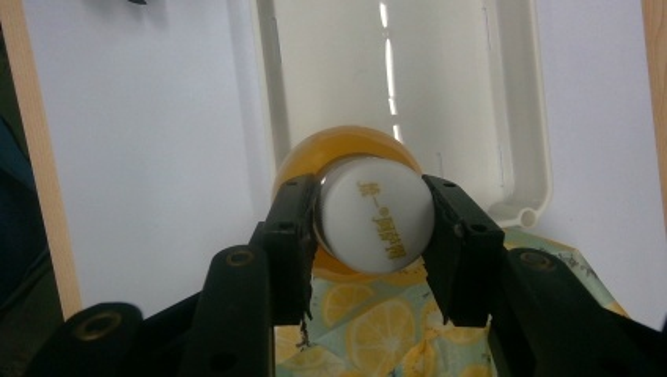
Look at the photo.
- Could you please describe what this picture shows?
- A black gripper is around the white cap of an orange bottle, seen from above, with a white tray and a lemon-patterned cloth beside it on a white surface.
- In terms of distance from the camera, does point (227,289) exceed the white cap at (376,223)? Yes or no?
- no
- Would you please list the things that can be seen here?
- There is an orange bottle with a white cap, a white tray, a lemon-patterned cloth, a white surface with wood-coloured edges, and a black gripper.
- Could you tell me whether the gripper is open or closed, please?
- The gripper appears to be closed around the white cap, with its fingers held apart by it.
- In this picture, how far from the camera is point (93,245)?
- approximately 0.242 metres
